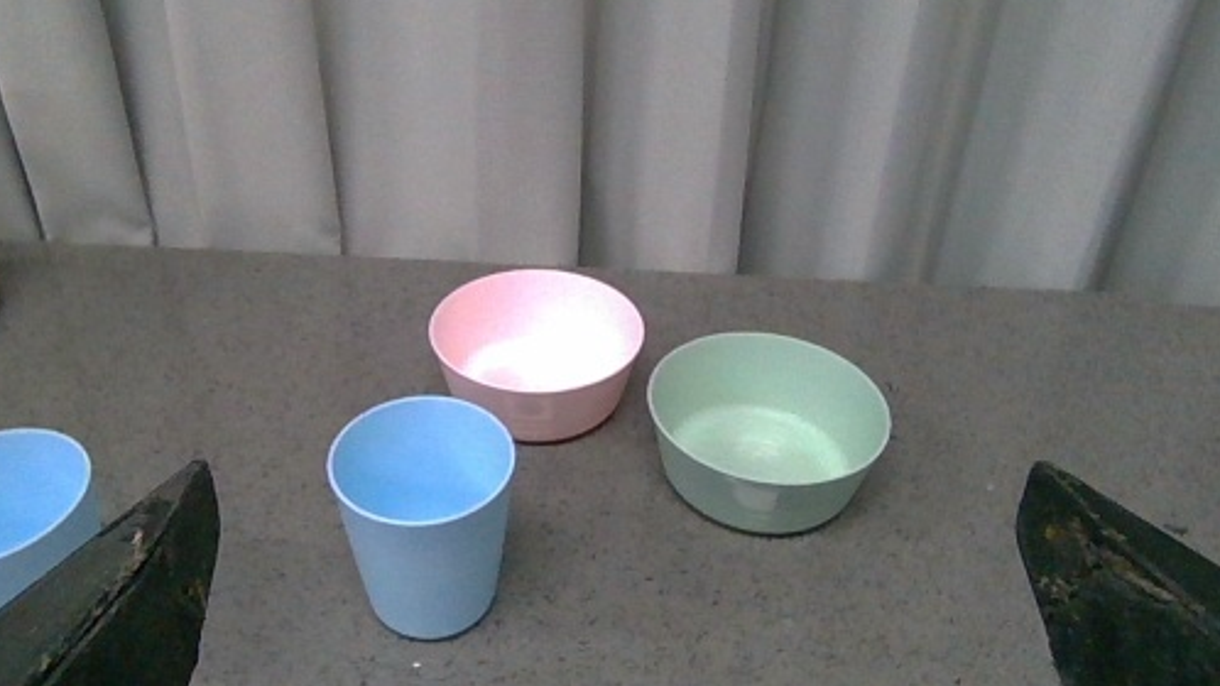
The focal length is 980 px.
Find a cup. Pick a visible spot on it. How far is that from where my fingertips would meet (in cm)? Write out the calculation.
Where the fingertips would meet: pixel (595, 488), depth ≈ 10.0 cm
Cup: pixel (422, 466), depth ≈ 44.8 cm
Ahead = object depth − fingertip depth = 44.8 − 10.0 = 34.8 cm
Right of the fingertips ≈ -5.2 cm
Down from the fingertips ≈ 6.8 cm
Straight-line distance = √(ahead² + right² + down²) = √(34.8² + (-5.2)² + 6.8²) = 35.8 cm
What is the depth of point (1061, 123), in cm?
63.8
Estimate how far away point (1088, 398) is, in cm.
56.6
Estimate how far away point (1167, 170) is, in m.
0.659
